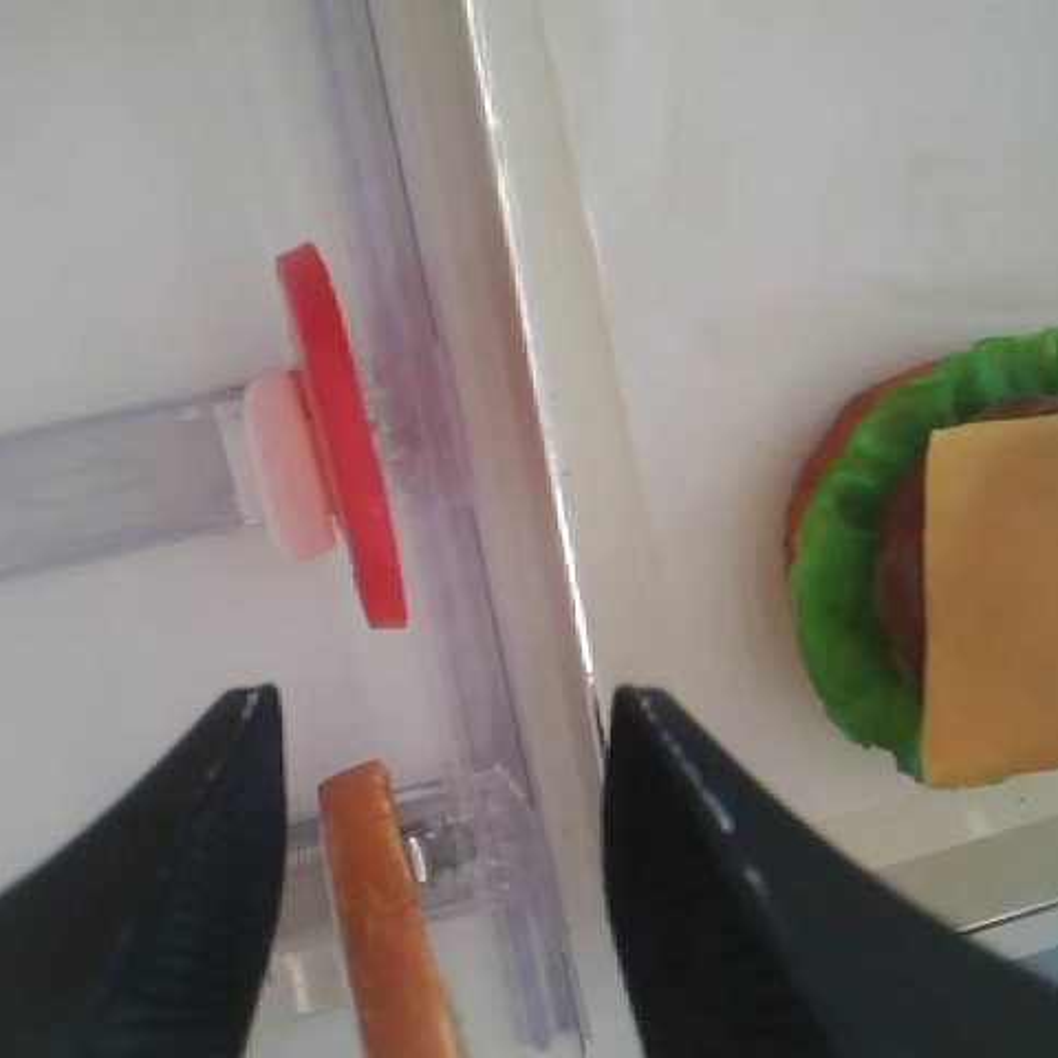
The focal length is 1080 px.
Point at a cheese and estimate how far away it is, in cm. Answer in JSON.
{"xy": [1034, 519], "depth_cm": 24.7}
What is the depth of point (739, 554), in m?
0.294
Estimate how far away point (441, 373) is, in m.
0.268
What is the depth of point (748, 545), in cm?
29.4
